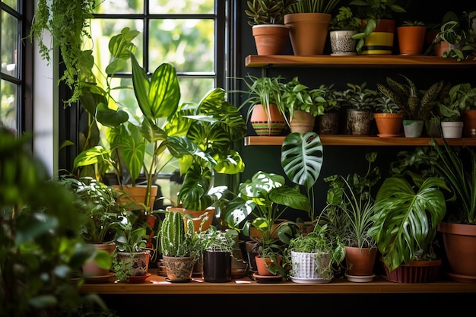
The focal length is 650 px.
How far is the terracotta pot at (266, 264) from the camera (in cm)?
319.3
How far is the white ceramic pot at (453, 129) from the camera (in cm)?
330.5
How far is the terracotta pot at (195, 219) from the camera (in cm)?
344.3
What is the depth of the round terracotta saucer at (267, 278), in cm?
317.2
